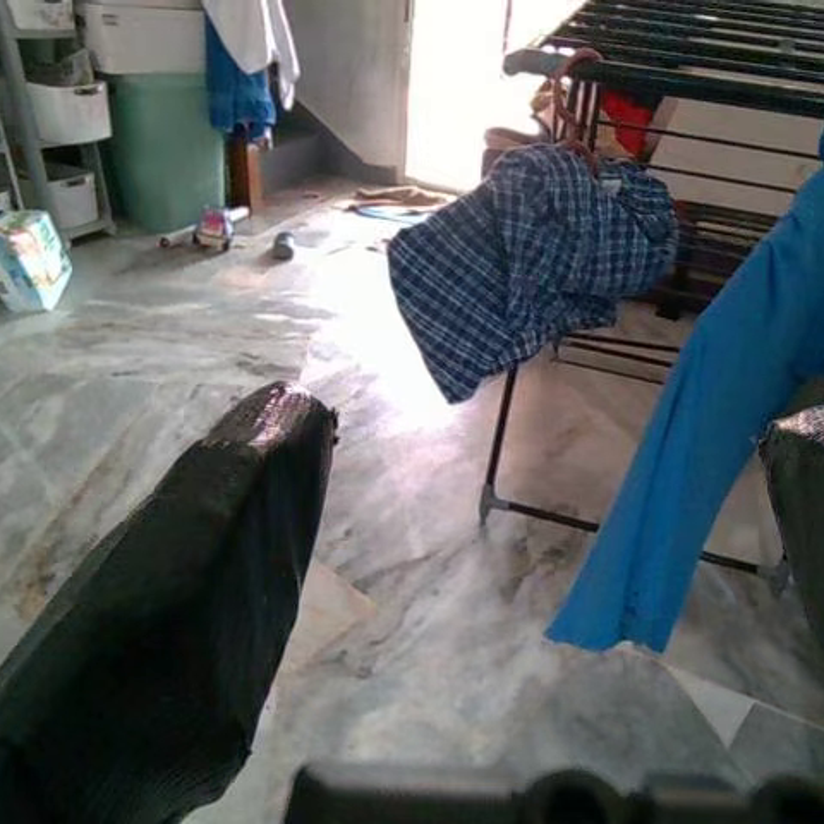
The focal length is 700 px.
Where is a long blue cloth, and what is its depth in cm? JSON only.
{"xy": [802, 292], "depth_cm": 65.0}
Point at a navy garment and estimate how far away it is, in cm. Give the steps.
Pixel: (527, 261)
Opposite edges: (404, 319), (662, 183)
Size in the image = √((662 − 404)² + (319 − 183)²) = 292 px
Actual size ≈ 30.5 cm
Distance = focal length × actual size / size in the image = 700 × 30.5 / 292 = 73.1 cm
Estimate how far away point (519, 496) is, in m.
1.399
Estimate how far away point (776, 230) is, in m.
0.650
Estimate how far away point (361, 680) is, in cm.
98.7
